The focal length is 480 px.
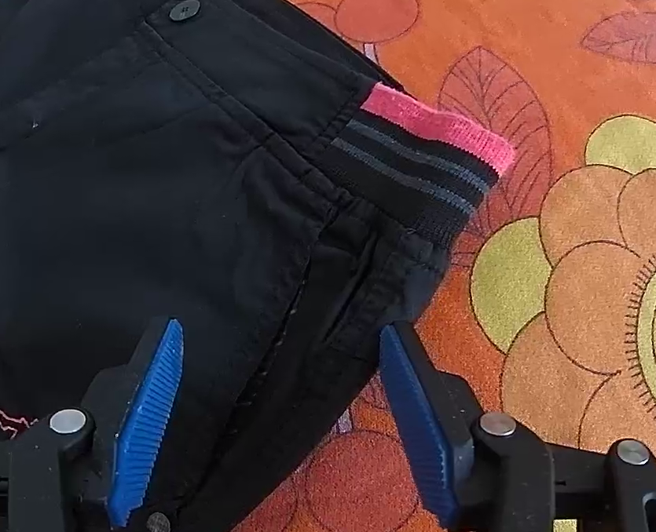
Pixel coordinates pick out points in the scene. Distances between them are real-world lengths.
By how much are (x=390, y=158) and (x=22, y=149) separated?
0.571ft

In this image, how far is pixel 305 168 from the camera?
168 mm

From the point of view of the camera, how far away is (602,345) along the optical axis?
136mm

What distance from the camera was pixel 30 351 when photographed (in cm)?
16.3

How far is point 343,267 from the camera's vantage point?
5.97 inches

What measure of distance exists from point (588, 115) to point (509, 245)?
0.07 metres

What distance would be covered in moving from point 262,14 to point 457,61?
0.10m

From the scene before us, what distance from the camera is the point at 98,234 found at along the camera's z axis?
0.18 m

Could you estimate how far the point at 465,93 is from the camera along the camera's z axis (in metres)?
0.18

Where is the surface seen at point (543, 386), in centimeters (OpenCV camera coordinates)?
(6.6, 3.8, 13.6)

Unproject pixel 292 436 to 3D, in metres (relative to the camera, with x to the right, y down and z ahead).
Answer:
(-0.009, 0.051, 0.136)

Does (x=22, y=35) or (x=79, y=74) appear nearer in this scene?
(x=79, y=74)

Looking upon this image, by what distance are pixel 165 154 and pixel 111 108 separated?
0.153ft

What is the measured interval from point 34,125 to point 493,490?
241 mm

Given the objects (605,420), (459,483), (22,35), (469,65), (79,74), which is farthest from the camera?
(22,35)

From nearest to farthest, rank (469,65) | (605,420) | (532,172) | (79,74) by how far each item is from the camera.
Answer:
(605,420) → (532,172) → (469,65) → (79,74)

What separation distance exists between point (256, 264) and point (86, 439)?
97 mm

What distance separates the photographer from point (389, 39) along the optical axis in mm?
198

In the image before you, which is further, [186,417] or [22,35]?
[22,35]

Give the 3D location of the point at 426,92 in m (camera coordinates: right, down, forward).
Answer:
(0.041, -0.068, 0.183)

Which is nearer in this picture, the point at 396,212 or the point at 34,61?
the point at 396,212

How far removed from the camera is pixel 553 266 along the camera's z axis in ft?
0.49

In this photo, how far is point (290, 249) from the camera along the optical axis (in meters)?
0.16
